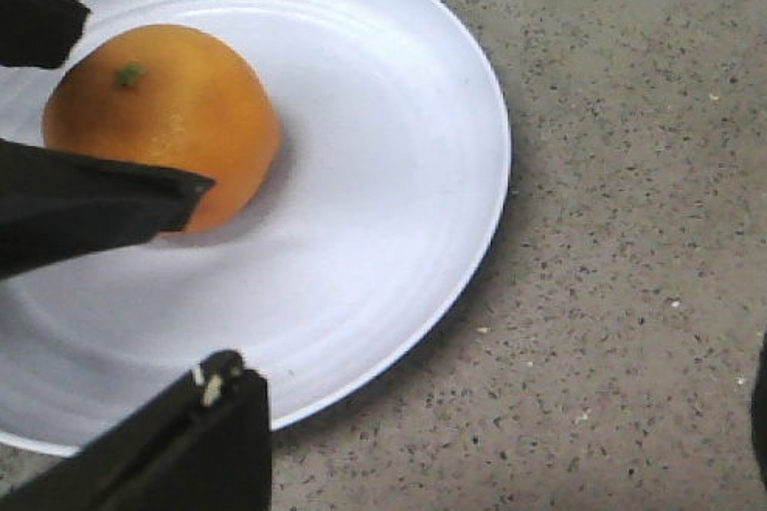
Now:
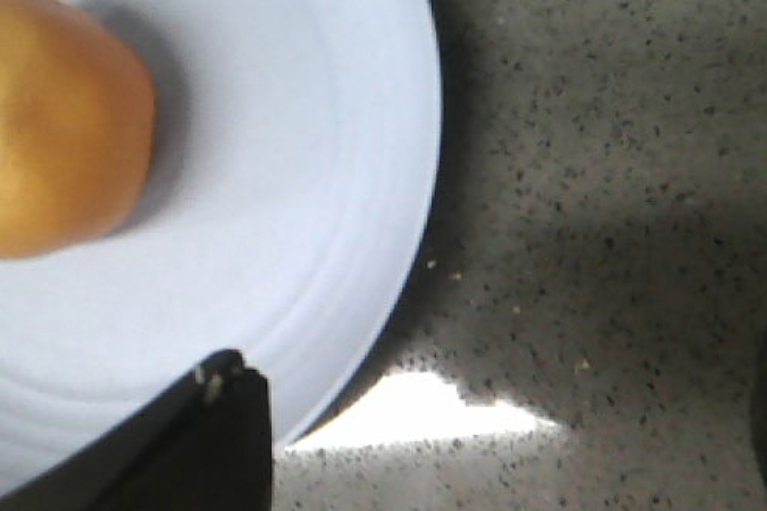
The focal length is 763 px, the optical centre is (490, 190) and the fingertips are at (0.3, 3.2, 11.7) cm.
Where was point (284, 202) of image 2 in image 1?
[351, 249]
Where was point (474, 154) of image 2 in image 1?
[509, 244]
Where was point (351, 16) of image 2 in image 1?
[435, 132]
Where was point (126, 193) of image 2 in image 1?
[236, 201]
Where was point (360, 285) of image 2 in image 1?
[401, 317]
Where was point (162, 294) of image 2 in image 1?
[225, 299]
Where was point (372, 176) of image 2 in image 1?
[432, 236]
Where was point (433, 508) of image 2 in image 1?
out of view
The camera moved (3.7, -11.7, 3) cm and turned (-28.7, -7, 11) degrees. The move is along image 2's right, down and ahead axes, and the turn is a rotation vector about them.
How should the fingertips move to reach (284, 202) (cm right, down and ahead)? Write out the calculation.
Match in image 1: (351, 249)
Lens distortion: small
Without the rotation = (351, 249) rotated by (28.7, 7, -11) degrees = (415, -130)
Shift in y = -130 − 202 = -332 px
Pixels from centre = -130 − 190 = -320 px
Depth = (focal length × move down − pixels from centre × move ahead) / shift = (763 × (-11.7) − (-320) × 3) / (-332) = (-8927.1 − (-960)) / (-332) = -7967.1 / (-332) = 24.0 cm
Right of the camera = (x − centre x) × depth / focal length = (284 − 490) × 24.0 / 763 = -6.5 cm
Down from the camera = (y − centre y) × depth / focal length = (202 − 190) × 24.0 / 763 = 0.4 cm
From the fingertips = (right, down, depth) − fingertips = (-6.5, 0.4, 24.0) − (0.3, 3.2, 11.7) = (-6.8, -2.8, 12.3) cm
Between the fingers? no
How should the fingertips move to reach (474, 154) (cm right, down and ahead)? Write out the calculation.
Match in image 1: (509, 244)
Lens distortion: small
Without the rotation = (509, 244) rotated by (28.7, 7, -11) degrees = (582, -175)
Shift in y = -175 − 154 = -329 px
Pixels from centre = -175 − 190 = -365 px
Depth = (focal length × move down − pixels from centre × move ahead) / shift = (763 × (-11.7) − (-365) × 3) / (-329) = (-8927.1 − (-1095)) / (-329) = -7832.1 / (-329) = 23.8 cm
Right of the camera = (x − centre x) × depth / focal length = (474 − 490) × 23.8 / 763 = -0.5 cm
Down from the camera = (y − centre y) × depth / focal length = (154 − 190) × 23.8 / 763 = -1.1 cm
From the fingertips = (right, down, depth) − fingertips = (-0.5, -1.1, 23.8) − (0.3, 3.2, 11.7) = (-0.8, -4.3, 12.1) cm
Between the fingers? no
